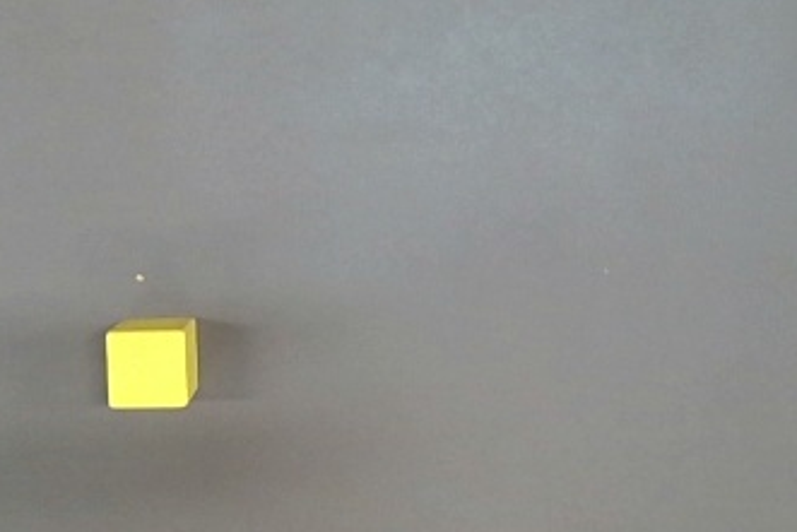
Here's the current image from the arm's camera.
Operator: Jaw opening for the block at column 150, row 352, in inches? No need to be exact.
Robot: Looks like 2 inches.
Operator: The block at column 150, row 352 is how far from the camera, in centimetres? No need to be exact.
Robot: About 57 centimetres.
